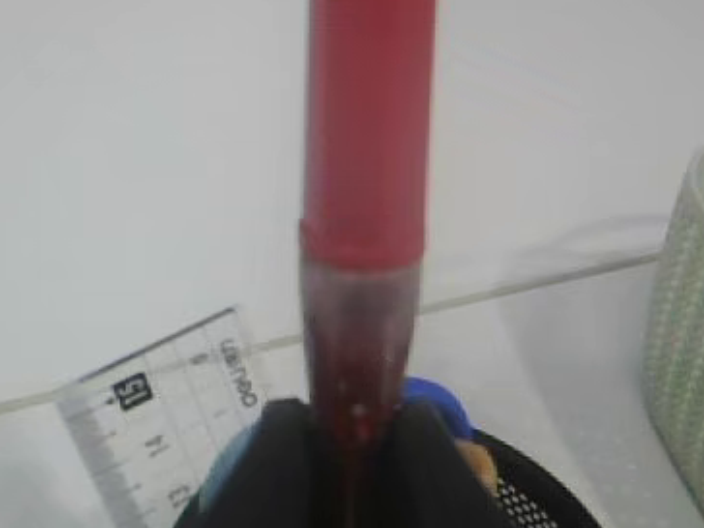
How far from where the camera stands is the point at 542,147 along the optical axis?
453 millimetres

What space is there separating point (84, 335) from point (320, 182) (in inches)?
10.06

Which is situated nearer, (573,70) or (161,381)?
(161,381)

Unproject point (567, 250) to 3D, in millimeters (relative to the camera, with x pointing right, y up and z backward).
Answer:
(90, 6, -399)

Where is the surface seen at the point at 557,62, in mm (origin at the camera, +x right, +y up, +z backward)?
(112, 110, -517)

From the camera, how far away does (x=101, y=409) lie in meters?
0.138

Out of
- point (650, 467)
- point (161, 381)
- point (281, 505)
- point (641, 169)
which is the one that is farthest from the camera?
point (641, 169)

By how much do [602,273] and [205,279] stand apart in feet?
0.527

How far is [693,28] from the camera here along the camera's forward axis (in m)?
0.566

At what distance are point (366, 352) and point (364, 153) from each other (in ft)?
0.073

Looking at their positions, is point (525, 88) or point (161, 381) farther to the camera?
point (525, 88)

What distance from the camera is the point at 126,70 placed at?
1.519ft

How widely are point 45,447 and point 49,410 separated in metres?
0.014

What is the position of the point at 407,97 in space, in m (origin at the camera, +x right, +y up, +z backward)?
(0.005, 0.016, -0.093)

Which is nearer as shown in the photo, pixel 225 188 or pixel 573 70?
pixel 225 188

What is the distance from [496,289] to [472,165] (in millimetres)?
83

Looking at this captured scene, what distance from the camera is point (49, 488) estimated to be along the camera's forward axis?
286 mm

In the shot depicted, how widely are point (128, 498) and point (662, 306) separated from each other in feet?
0.680

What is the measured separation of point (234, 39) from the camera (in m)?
0.497

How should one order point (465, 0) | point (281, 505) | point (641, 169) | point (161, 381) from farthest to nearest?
1. point (465, 0)
2. point (641, 169)
3. point (161, 381)
4. point (281, 505)

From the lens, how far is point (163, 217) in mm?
385

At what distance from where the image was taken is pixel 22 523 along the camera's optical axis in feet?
0.910

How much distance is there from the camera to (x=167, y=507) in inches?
5.81
